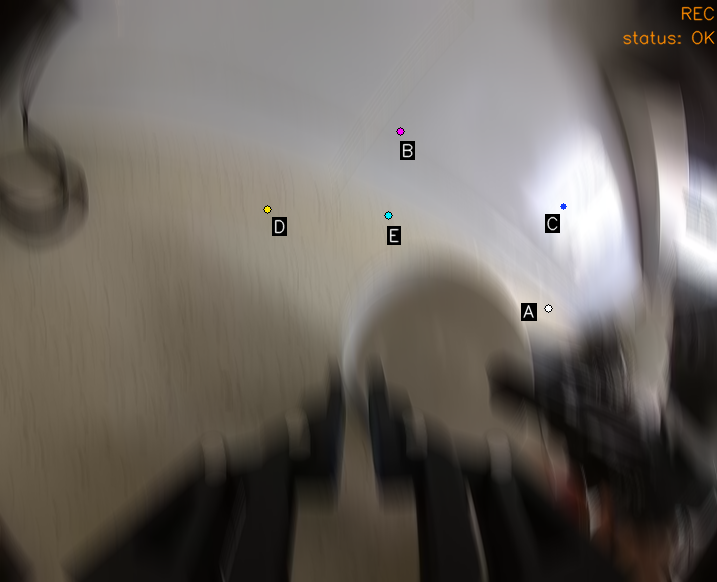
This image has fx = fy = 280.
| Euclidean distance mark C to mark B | 28cm. |
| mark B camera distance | 20cm. |
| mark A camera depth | 53cm. |
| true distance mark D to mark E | 12cm. |
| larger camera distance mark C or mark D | Mark C. |
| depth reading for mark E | 27cm. |
